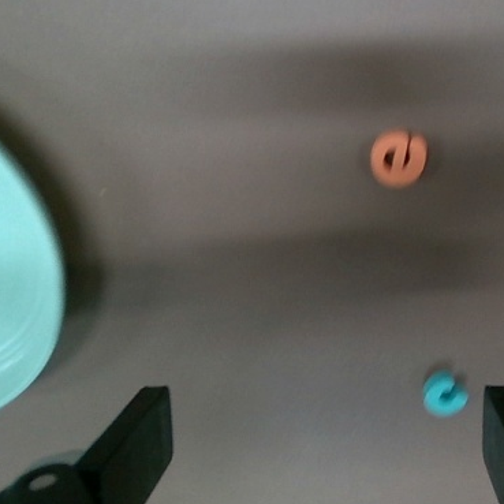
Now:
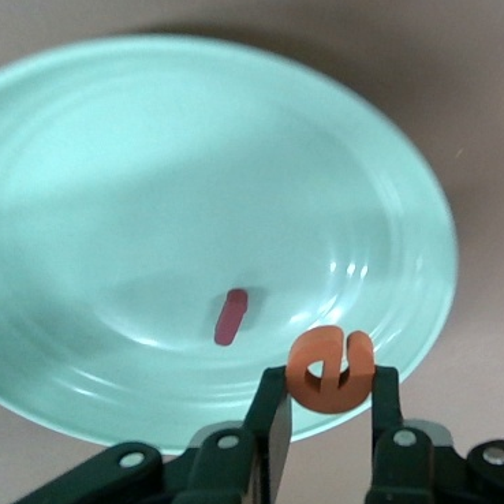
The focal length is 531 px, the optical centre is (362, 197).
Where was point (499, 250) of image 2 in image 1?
[149, 292]
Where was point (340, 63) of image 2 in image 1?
out of view
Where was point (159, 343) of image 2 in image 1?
out of view
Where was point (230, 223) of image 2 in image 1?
out of view
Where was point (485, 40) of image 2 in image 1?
[115, 108]
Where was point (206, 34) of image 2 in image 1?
out of view
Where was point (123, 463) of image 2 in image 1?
on the gripper
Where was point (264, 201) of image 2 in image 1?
out of view
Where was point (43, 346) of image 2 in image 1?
out of view
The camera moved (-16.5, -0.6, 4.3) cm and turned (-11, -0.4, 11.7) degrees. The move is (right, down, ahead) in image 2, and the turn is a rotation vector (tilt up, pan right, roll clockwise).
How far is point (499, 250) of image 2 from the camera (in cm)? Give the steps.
Match in image 1: (149, 292)
Lens distortion: small
Without the rotation = (149, 292) rotated by (11, 0.4, -11.7) degrees = (171, 229)
Shift in x = 171 − 499 = -328 px
Pixels from centre = 171 − 362 = -191 px
Depth = (focal length × move right − pixels from centre × move ahead) / shift = (531 × (-16.5) − (-191) × 4.3) / (-328) = (-8761.5 − (-821.3)) / (-328) = -7940.2 / (-328) = 24.2 cm
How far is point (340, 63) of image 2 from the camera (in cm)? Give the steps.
Match in image 1: out of view, so can't triangulate
Depth ≈ 18.4 cm
